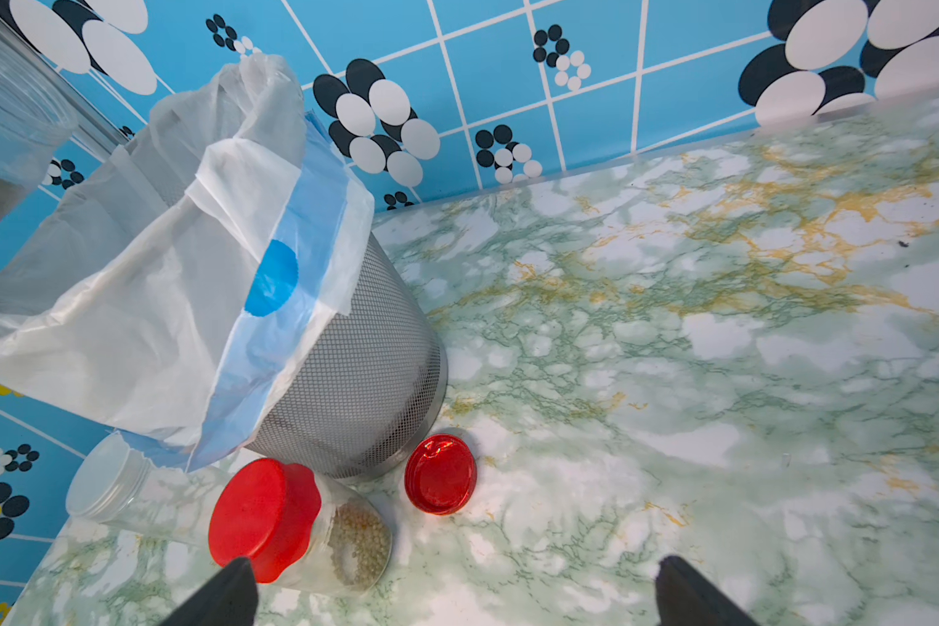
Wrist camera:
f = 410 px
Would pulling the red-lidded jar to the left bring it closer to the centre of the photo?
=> No
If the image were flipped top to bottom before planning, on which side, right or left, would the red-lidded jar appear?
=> Left
